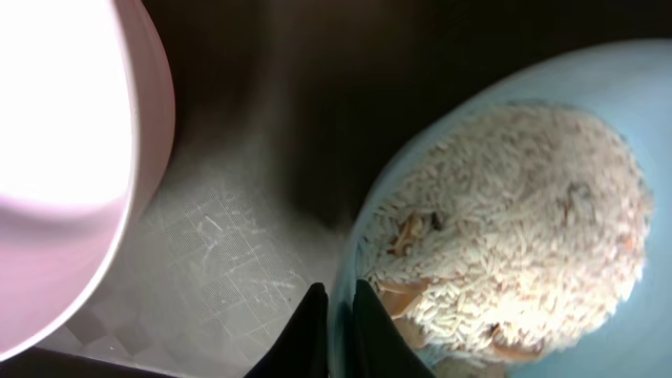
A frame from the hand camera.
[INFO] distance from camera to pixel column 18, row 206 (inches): 4
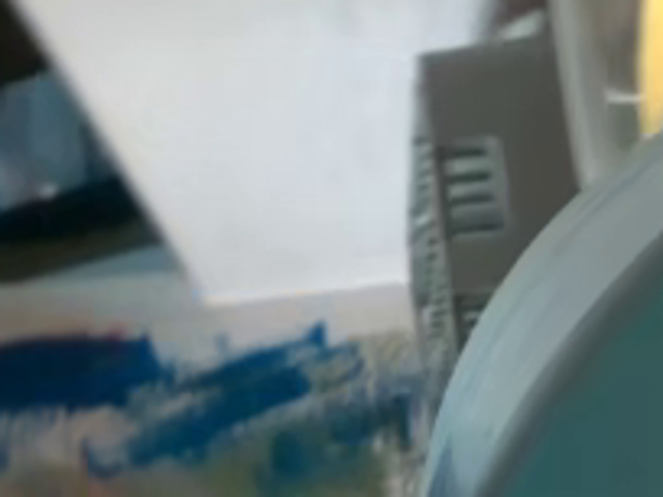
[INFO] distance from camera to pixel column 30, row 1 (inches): 27
